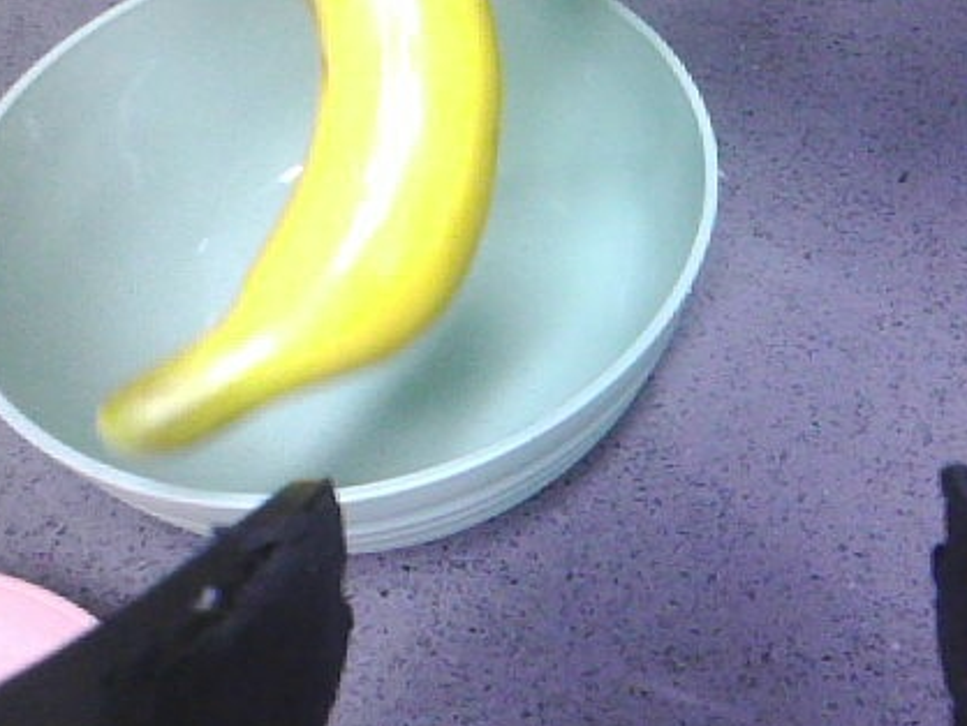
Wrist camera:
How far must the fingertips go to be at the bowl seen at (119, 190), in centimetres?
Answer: That's about 27.7 centimetres.
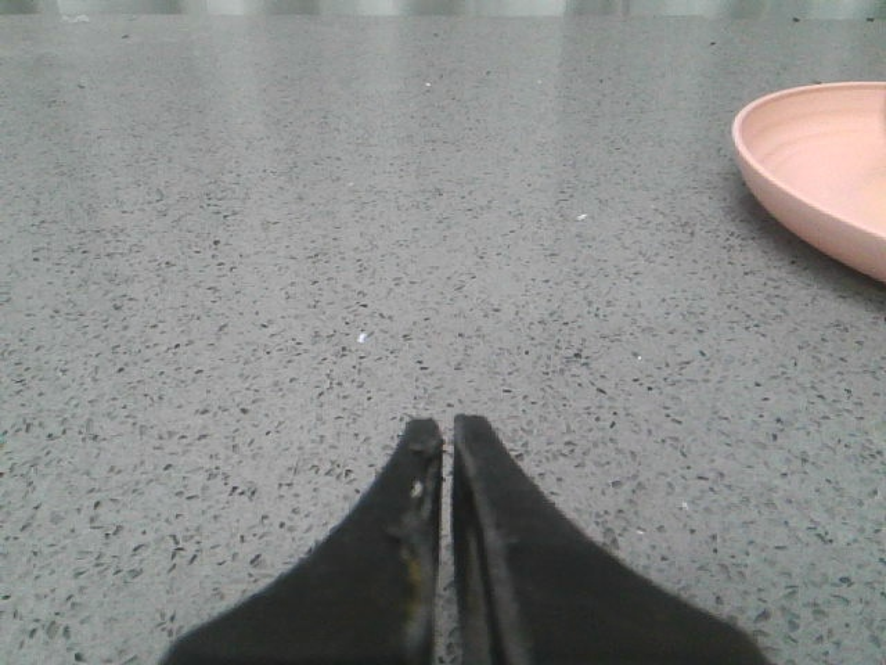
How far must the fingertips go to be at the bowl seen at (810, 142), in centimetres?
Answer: That's about 30.6 centimetres.
